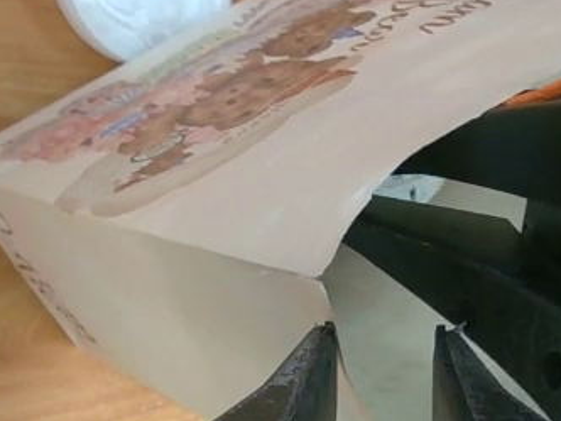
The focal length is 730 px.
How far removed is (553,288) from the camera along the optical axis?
0.144 metres

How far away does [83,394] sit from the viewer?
39.7 cm

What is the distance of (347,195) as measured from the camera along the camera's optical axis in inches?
5.99

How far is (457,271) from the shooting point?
16.4 cm

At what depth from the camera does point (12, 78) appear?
39.8 cm

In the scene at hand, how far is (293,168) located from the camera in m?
0.179

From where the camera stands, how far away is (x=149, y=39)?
1.353 feet

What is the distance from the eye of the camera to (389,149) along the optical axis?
0.159 m

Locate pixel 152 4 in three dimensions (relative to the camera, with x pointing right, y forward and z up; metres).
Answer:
(-0.066, 0.414, 0.110)

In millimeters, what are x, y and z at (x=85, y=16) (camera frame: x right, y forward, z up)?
(-96, 395, 98)

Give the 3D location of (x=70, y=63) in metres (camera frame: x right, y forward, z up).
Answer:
(-0.109, 0.413, 0.077)

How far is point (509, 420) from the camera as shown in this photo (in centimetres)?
9.1
